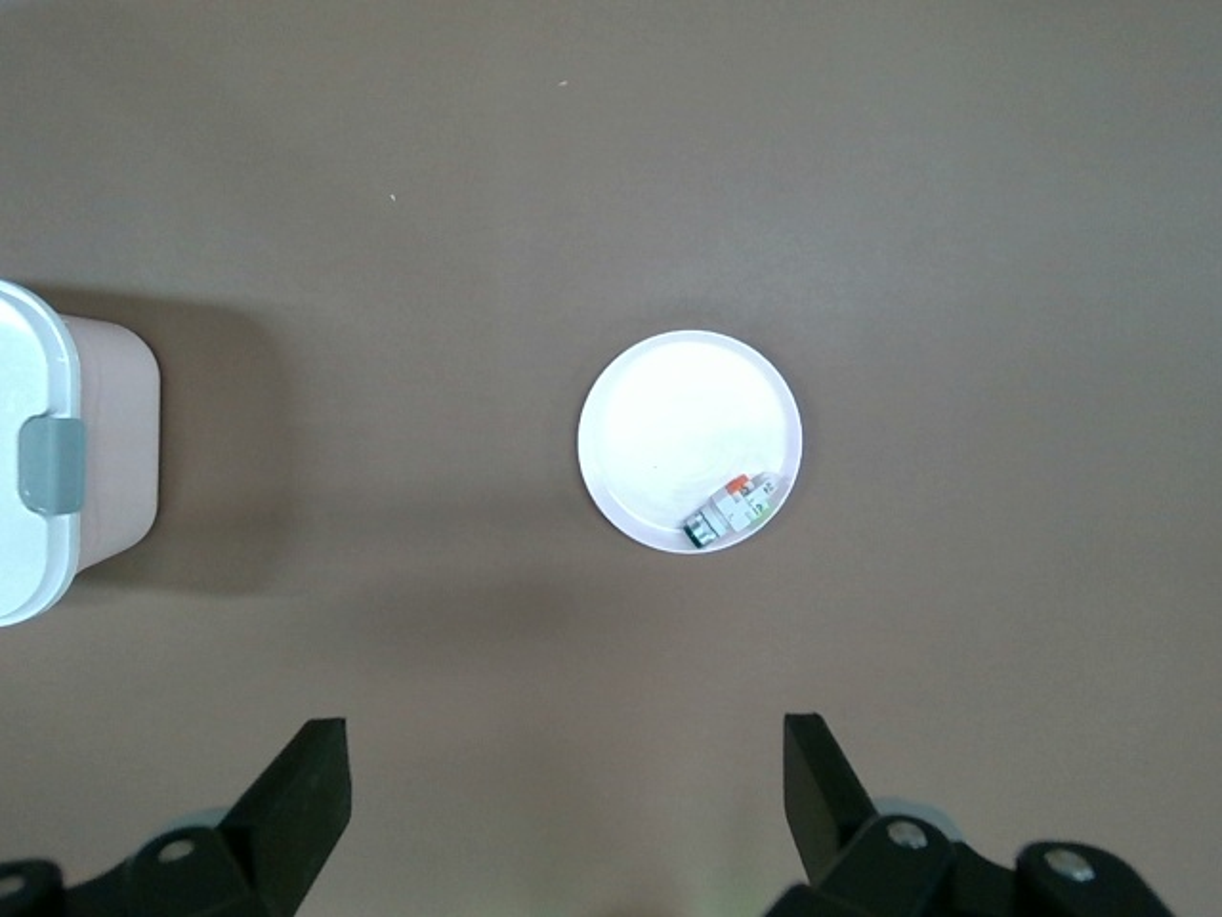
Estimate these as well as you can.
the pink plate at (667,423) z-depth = 24.5 inches.
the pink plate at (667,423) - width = 7.3 inches.
